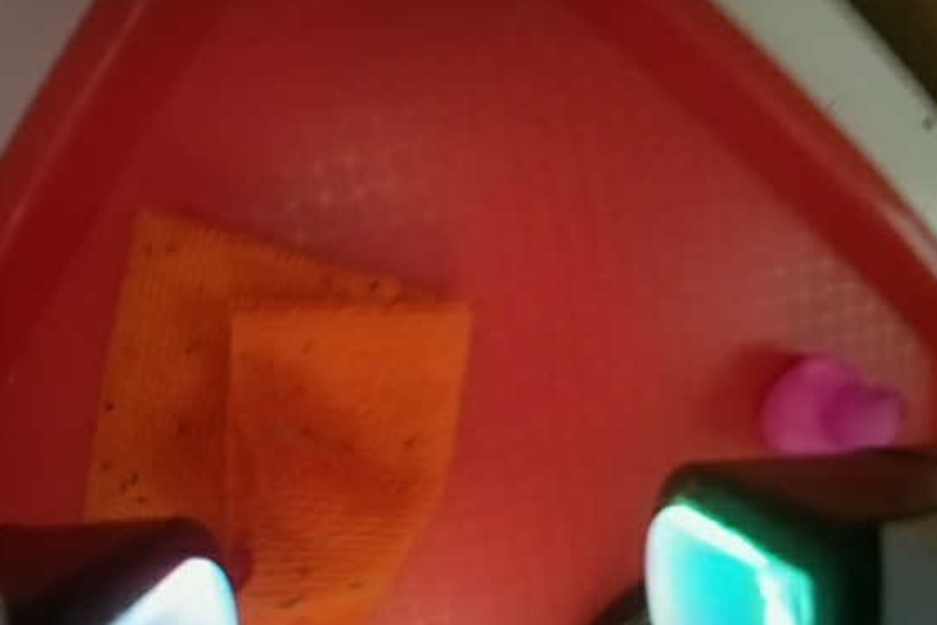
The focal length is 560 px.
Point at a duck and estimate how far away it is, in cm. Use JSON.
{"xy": [833, 406], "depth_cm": 14.0}
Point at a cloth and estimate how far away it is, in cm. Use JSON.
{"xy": [291, 450], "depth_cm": 12.1}
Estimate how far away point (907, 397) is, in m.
0.16
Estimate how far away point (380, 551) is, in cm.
13.5
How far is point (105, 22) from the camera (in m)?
0.09
